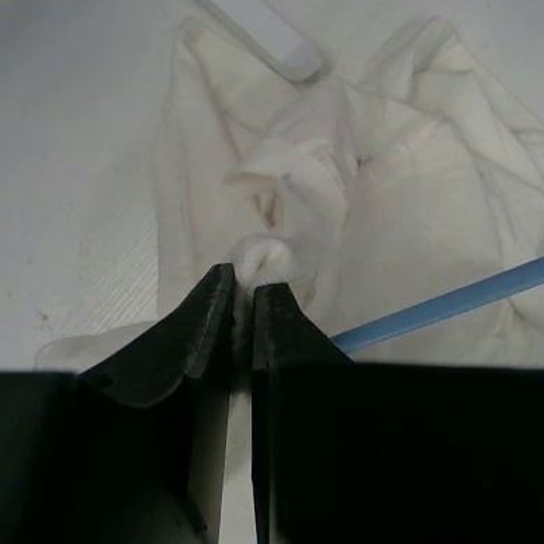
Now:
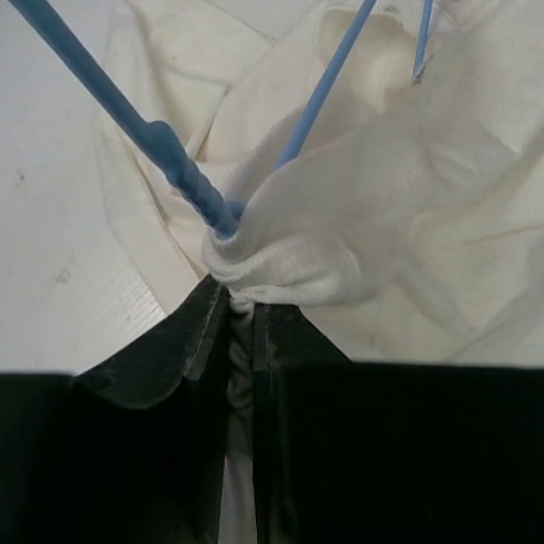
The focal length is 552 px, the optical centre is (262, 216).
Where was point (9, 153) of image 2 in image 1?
[23, 296]
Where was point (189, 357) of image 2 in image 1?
on the gripper
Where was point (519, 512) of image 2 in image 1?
on the gripper
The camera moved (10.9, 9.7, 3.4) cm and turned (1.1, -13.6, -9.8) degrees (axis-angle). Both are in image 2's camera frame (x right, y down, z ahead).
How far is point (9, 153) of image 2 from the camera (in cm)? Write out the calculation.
In image 1: (23, 296)
Lens distortion: small
Without the rotation = (23, 296) rotated by (-1.1, 13.6, 9.8) degrees = (156, 272)
Disparity in x = 156 − 9 = 147 px
Pixels from centre = 156 − 262 = -106 px
Depth = (focal length × move right − pixels from centre × move ahead) / disparity = (552 × 10.9 − (-106) × 3.4) / 147 = (6016.8 − (-360.4)) / 147 = 6377.2 / 147 = 43.4 cm
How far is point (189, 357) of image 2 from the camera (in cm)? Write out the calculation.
In image 1: it moves with the camera, so can't triangulate
Depth by eye ≈ 8.4 cm
